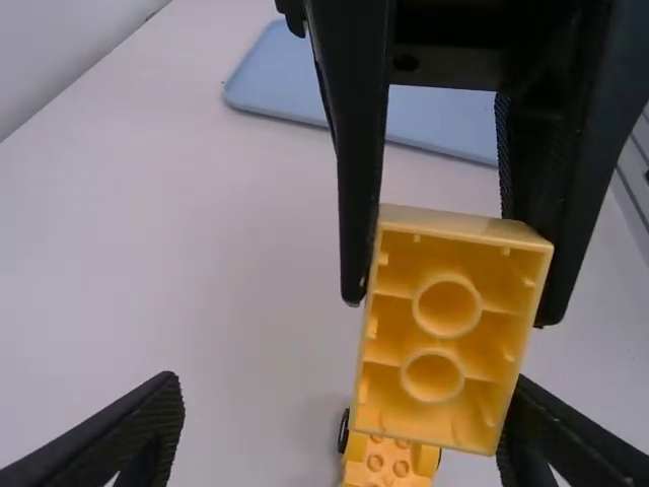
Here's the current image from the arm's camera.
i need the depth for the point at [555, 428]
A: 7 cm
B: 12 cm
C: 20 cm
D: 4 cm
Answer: A
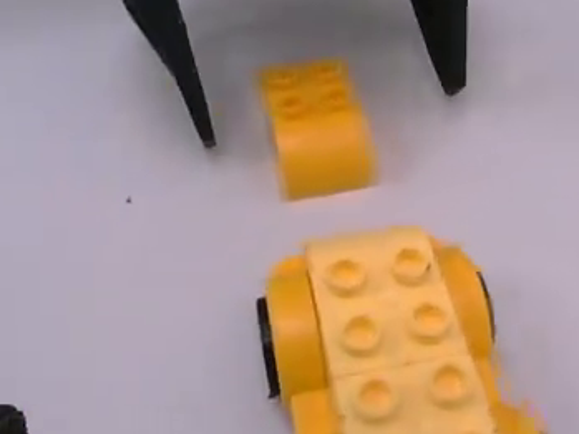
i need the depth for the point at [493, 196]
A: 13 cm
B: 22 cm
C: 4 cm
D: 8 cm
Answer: B
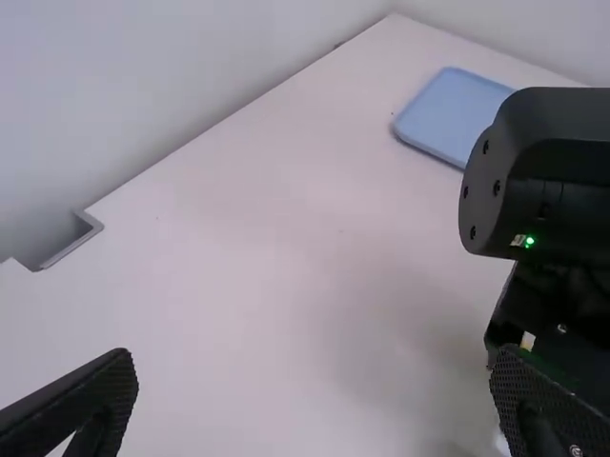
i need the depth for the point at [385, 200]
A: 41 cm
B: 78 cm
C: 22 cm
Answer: A
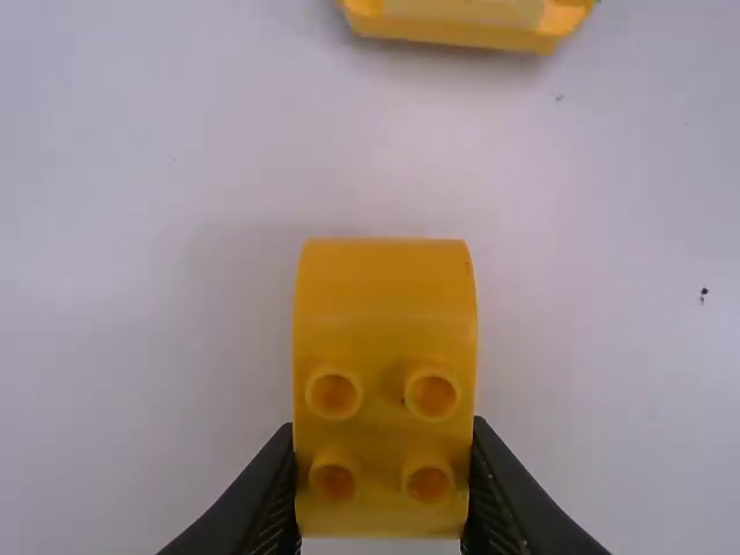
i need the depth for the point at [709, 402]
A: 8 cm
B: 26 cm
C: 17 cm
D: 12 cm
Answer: D
